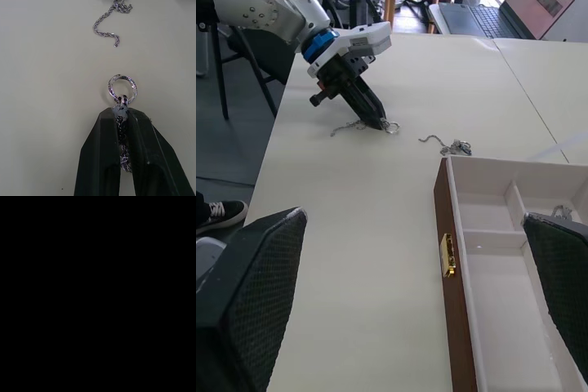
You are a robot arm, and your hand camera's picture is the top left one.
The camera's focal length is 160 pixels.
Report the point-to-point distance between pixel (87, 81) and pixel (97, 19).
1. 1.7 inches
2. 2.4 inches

2

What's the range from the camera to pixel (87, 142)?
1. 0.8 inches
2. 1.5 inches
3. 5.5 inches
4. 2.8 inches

4

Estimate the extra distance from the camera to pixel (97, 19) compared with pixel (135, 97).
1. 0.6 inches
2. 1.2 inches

2

